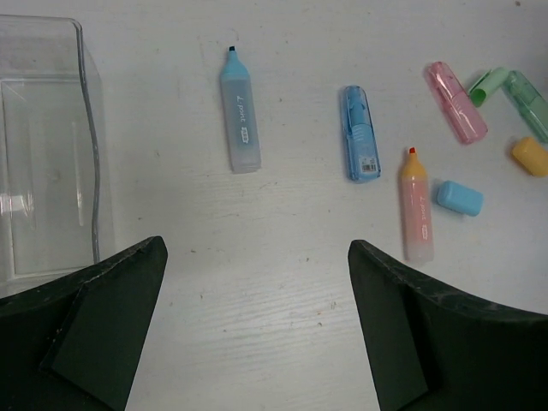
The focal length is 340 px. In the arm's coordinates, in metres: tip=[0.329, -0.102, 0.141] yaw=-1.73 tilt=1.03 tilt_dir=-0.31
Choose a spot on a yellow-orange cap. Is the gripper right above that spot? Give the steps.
Yellow-orange cap: at (527, 151)
Where the gripper would land: (222, 248)
Offset right in the picture ≈ 0.293 m
Offset up in the picture ≈ 0.096 m
Picture right, in the arm's axes = (cos(yaw), sin(yaw)) = (cos(-1.73), sin(-1.73)) = (-0.159, -0.987)
Picture up, in the arm's axes = (-sin(yaw), cos(yaw)) = (0.987, -0.159)
Move = offset right · picture right + offset up · picture up = 0.293 · (-0.159, -0.987) + 0.096 · (0.987, -0.159) = (0.048, -0.304) m
Goal = tip + move = (0.329, -0.102) + (0.048, -0.304) = (0.377, -0.406) m
Distance to move = √(0.048² + (-0.304)²) = 0.308 m
Lined up (within 0.02 m)? 0.308 ≥ 0.02, so no
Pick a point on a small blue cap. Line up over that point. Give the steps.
Small blue cap: at (455, 197)
Where the gripper would land: (222, 248)
Offset right in the picture ≈ 0.206 m
Offset up in the picture ≈ 0.047 m
Picture right, in the arm's axes = (cos(yaw), sin(yaw)) = (cos(-1.73), sin(-1.73)) = (-0.159, -0.987)
Picture up, in the arm's axes = (-sin(yaw), cos(yaw)) = (0.987, -0.159)
Move = offset right · picture right + offset up · picture up = 0.206 · (-0.159, -0.987) + 0.047 · (0.987, -0.159) = (0.014, -0.211) m
Goal = tip + move = (0.329, -0.102) + (0.014, -0.211) = (0.343, -0.313) m
Distance to move = √(0.014² + (-0.211)²) = 0.211 m
Lined up to begin with (within 0.02 m)? 0.211 ≥ 0.02, so no
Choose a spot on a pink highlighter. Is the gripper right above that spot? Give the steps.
Pink highlighter: at (463, 116)
Where the gripper would land: (222, 248)
Offset right in the picture ≈ 0.222 m
Offset up in the picture ≈ 0.126 m
Picture right, in the arm's axes = (cos(yaw), sin(yaw)) = (cos(-1.73), sin(-1.73)) = (-0.159, -0.987)
Picture up, in the arm's axes = (-sin(yaw), cos(yaw)) = (0.987, -0.159)
Move = offset right · picture right + offset up · picture up = 0.222 · (-0.159, -0.987) + 0.126 · (0.987, -0.159) = (0.089, -0.239) m
Goal = tip + move = (0.329, -0.102) + (0.089, -0.239) = (0.418, -0.341) m
Distance to move = √(0.089² + (-0.239)²) = 0.255 m
Lined up (within 0.02 m)? 0.255 ≥ 0.02, so no
